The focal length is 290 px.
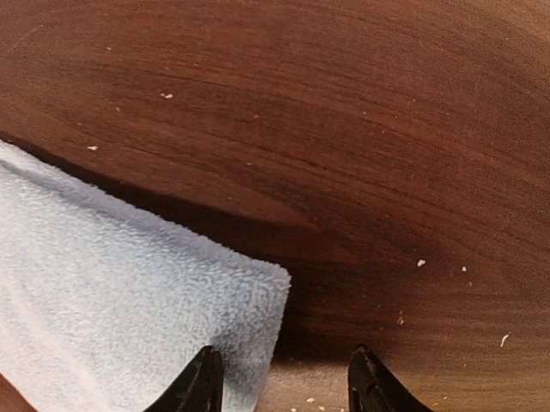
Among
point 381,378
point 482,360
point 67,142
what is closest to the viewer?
point 381,378

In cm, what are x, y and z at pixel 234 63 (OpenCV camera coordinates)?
(-2.0, -6.1, 11.6)

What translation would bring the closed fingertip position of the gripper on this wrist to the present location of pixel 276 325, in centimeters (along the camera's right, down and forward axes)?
(-0.3, -0.7, 1.5)

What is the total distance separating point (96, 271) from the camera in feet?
0.374

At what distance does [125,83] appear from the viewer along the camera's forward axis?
0.400ft

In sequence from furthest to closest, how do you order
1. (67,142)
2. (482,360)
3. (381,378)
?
(67,142) → (482,360) → (381,378)

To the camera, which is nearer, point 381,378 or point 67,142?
point 381,378

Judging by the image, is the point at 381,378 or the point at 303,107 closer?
the point at 381,378

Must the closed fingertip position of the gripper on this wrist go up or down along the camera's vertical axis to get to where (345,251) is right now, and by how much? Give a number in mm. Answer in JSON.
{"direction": "up", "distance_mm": 36}

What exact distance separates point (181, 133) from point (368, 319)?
111 millimetres

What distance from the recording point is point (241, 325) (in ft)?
0.347

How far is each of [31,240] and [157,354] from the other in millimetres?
95

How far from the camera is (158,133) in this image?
0.119 meters

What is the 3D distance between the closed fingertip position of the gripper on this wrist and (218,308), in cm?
3.2

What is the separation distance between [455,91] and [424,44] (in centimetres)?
2.6

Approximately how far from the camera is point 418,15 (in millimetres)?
108

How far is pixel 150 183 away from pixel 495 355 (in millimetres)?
184

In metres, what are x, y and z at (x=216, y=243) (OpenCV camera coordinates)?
(-0.025, 0.016, 0.116)

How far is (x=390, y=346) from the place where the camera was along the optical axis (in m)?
0.108

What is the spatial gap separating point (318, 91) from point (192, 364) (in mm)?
110

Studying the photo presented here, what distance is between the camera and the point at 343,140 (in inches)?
4.38

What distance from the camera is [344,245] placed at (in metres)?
0.111

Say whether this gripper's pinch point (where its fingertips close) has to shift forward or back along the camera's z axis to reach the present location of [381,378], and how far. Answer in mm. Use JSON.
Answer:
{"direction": "back", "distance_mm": 25}

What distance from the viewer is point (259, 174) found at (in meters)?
0.114

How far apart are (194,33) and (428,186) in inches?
4.95

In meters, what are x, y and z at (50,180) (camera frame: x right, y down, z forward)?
(-0.122, -0.013, 0.122)
